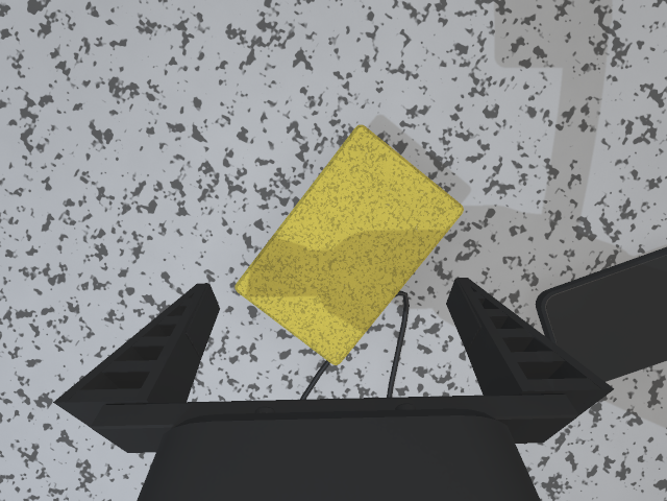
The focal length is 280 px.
depth of the sponge at x=348, y=245	5.8 in
pixel x=143, y=56 z distance from camera	6.8 in
camera depth of the phone at x=611, y=316	6.9 in
closest between pixel x=431, y=150 and pixel x=364, y=245	pixel x=364, y=245
viewer distance to pixel x=83, y=136	6.9 in
Distance (the phone at x=611, y=316, the sponge at x=348, y=245)	6.8 in
